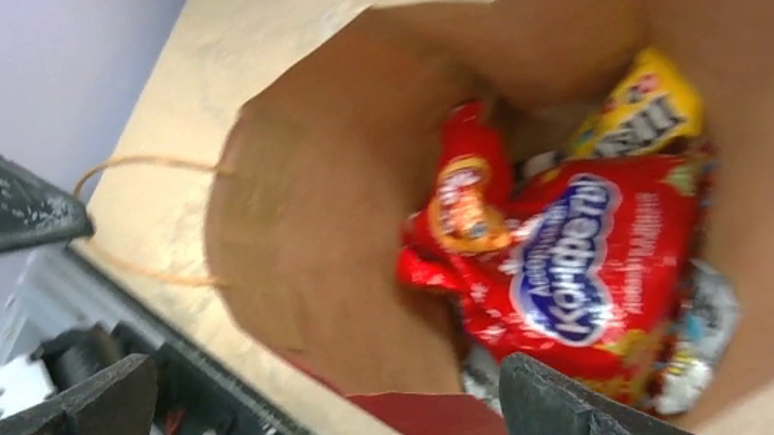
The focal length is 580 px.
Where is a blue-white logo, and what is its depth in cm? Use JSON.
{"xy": [560, 293], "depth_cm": 35.1}
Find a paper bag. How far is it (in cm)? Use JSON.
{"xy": [329, 157], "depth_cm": 37.6}
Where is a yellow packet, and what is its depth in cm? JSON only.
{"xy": [651, 111], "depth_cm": 37.6}
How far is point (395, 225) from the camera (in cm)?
42.6
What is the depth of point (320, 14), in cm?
60.7
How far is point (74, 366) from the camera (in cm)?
49.7
